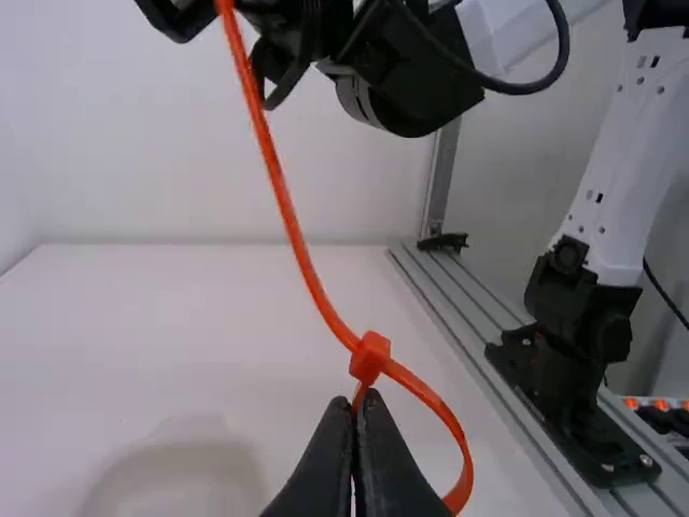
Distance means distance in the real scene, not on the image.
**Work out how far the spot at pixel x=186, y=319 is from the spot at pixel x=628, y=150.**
About 0.558 m.

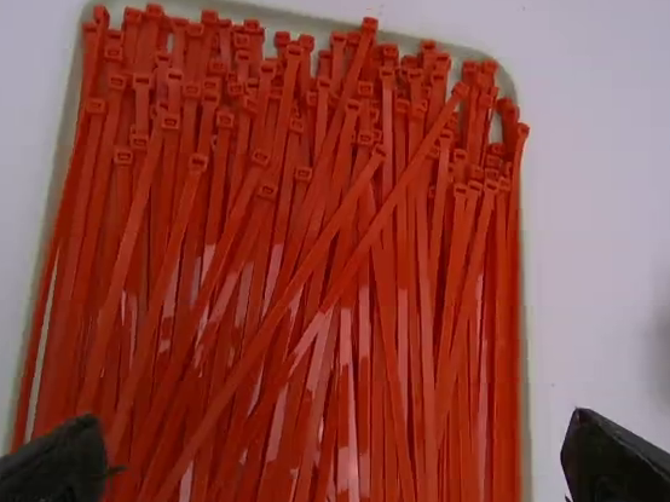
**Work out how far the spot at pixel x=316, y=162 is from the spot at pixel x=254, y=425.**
About 0.138 m.

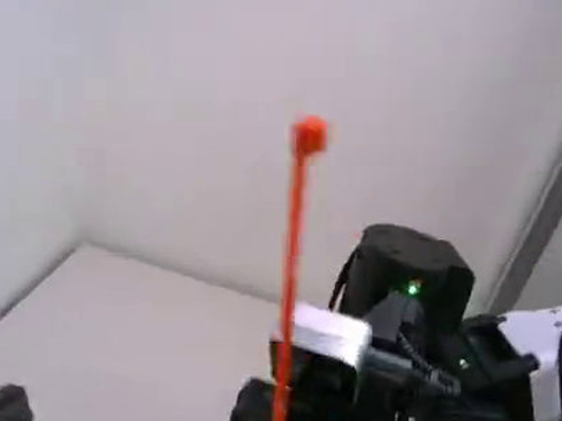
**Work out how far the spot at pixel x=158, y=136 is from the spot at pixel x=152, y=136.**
About 0.010 m.

